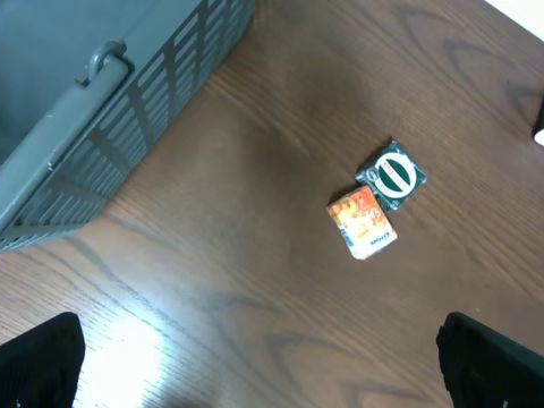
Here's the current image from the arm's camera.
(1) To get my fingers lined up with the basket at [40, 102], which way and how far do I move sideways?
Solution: 24.9 centimeters to the left to line up with the basket at [40, 102].
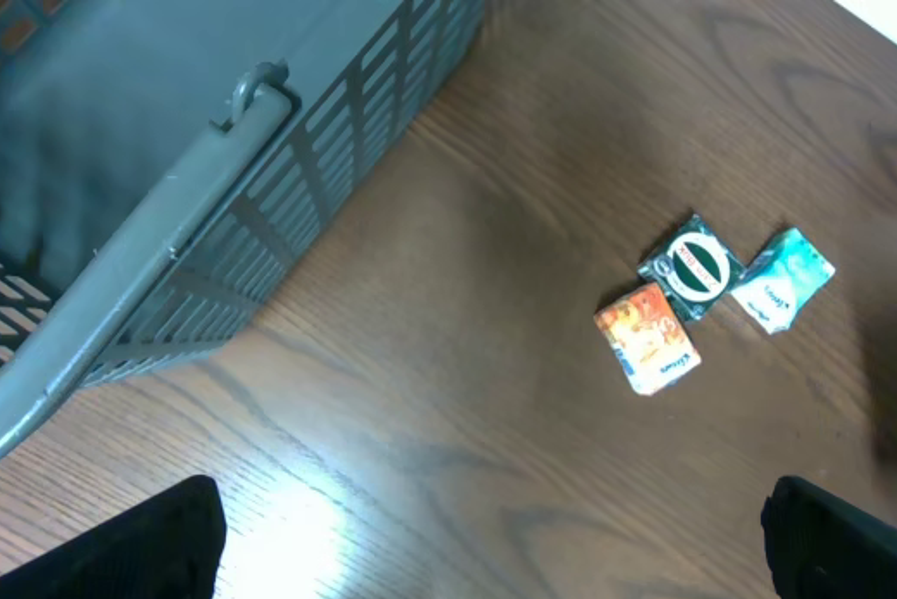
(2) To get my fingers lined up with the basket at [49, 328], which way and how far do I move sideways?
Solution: 12.9 centimeters to the left to line up with the basket at [49, 328].
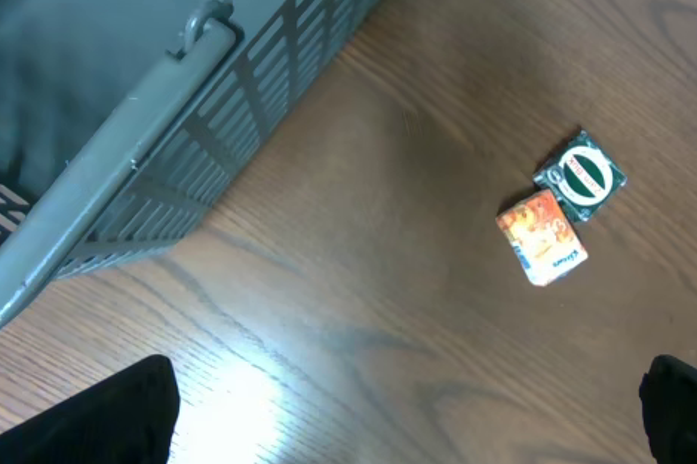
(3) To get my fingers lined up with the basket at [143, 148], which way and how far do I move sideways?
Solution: 9.0 centimeters to the left to line up with the basket at [143, 148].
